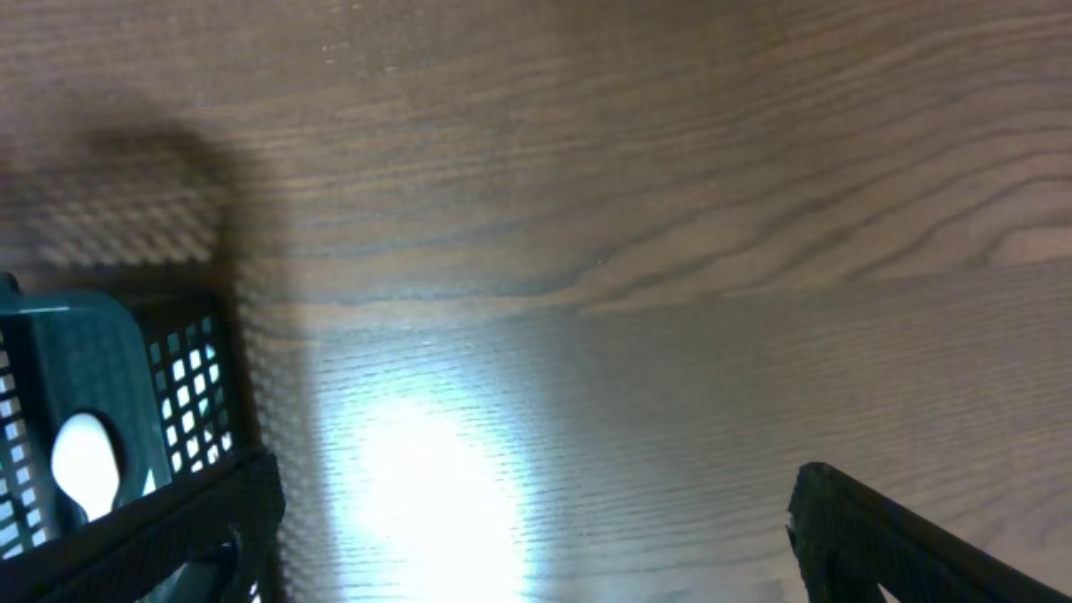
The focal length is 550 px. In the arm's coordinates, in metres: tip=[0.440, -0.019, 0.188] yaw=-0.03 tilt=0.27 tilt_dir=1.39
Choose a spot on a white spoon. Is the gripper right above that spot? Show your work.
White spoon: pixel (84, 454)
Going straight down, the gripper lands at: (517, 303)
Gap right in the picture ≈ -0.236 m
Gap up in the picture ≈ -0.084 m
Picture right, in the arm's axes = (cos(yaw), sin(yaw)) = (cos(-0.03), sin(-0.03)) = (1.000, -0.030)
Picture up, in the arm's axes = (-sin(yaw), cos(yaw)) = (0.030, 1.000)
Move = gap right × picture right + gap up × picture up = -0.236 × (1.000, -0.030) + (-0.084) × (0.030, 1.000) = (-0.239, -0.077) m
New position = tip + move = (0.440, -0.019) + (-0.239, -0.077) = (0.201, -0.096) m
Distance to move = √((-0.239)² + (-0.077)²) = 0.251 m
Lined up (within 0.02 m)? 0.251 ≥ 0.02, so no
